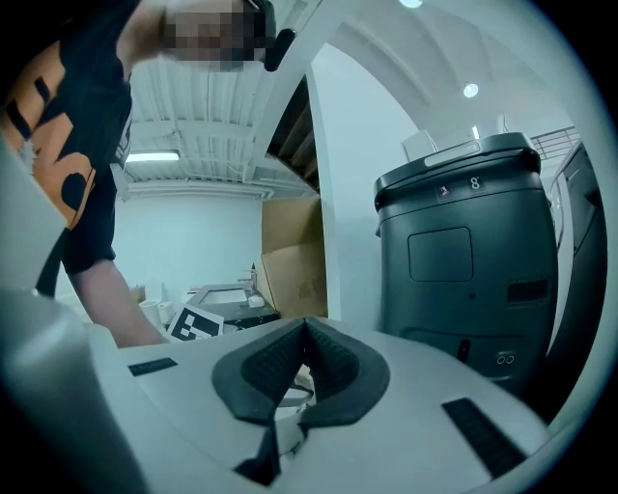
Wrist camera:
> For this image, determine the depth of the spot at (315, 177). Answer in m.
It's 2.22 metres away.
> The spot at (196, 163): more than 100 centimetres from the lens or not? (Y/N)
Y.
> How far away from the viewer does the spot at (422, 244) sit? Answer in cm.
Looks like 32 centimetres.
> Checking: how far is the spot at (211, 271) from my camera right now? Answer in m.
I'd say 2.62 metres.
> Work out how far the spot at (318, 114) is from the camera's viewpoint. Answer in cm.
67 centimetres.
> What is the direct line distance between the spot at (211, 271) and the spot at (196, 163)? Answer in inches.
I get 82 inches.
